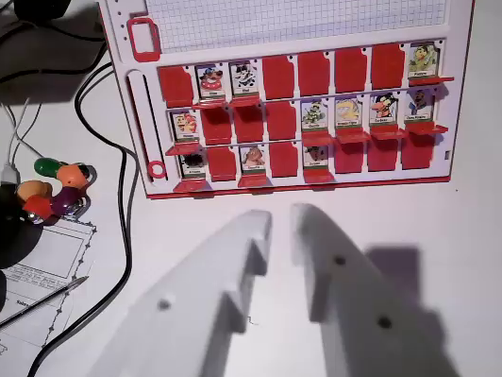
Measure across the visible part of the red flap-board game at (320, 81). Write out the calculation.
True size: about 30.7 cm
Opposite edges: (119, 81), (462, 81)
Size in pixels = 462 - 119 = 343 px
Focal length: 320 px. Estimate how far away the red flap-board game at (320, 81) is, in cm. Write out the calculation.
Depth = focal length * true size / size in pixels = 320 * 30.7 / 343 = 28.6 cm
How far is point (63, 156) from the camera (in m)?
0.392
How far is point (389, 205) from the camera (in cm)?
32.3
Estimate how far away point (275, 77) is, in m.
0.295
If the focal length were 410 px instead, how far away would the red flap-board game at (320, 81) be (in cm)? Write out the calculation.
Depth = focal length * true size / size in pixels = 410 * 30.7 / 343 = 36.7 cm
